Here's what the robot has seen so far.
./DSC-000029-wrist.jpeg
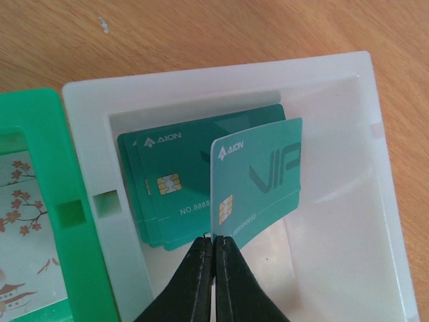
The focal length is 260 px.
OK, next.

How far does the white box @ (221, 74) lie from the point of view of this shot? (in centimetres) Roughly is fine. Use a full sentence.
The range from the camera to the white box @ (221, 74) is 9 centimetres.
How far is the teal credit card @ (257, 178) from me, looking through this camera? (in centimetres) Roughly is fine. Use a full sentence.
The scene depth at the teal credit card @ (257, 178) is 12 centimetres.
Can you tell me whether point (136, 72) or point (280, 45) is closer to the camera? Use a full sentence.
Checking point (136, 72) against point (280, 45), the one with less depth is point (136, 72).
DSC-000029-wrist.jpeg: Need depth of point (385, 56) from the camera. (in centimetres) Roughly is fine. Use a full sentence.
Judging by eye, point (385, 56) is 23 centimetres from the camera.
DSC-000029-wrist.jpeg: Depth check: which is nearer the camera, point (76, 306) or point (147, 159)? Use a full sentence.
Of point (147, 159) and point (76, 306), the one nearer the lens is point (76, 306).
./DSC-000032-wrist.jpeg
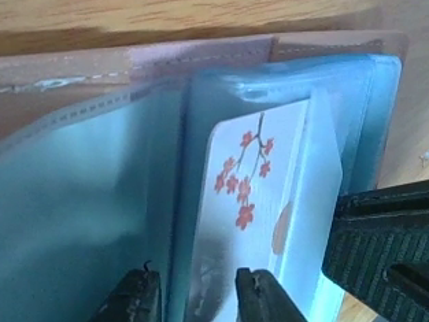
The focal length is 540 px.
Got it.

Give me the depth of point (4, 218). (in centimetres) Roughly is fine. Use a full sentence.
Point (4, 218) appears at a camera distance of 8 centimetres.
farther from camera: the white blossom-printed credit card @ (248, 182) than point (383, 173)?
No
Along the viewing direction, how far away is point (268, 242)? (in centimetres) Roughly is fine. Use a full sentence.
From where the picture was taken, point (268, 242) is about 12 centimetres away.
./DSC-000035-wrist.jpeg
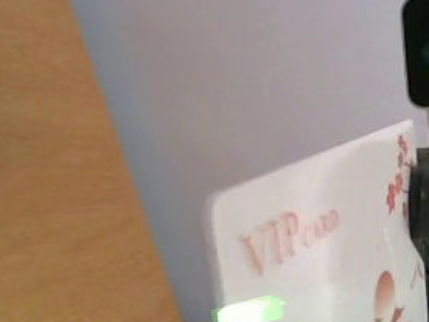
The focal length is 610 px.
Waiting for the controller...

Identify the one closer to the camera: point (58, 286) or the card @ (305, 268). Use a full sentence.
When point (58, 286) and the card @ (305, 268) are compared by distance to the camera, the closer is the card @ (305, 268).
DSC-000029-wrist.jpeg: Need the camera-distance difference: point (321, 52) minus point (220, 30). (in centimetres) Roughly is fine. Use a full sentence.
The depth of point (321, 52) exceeds that of point (220, 30) by 3 centimetres.
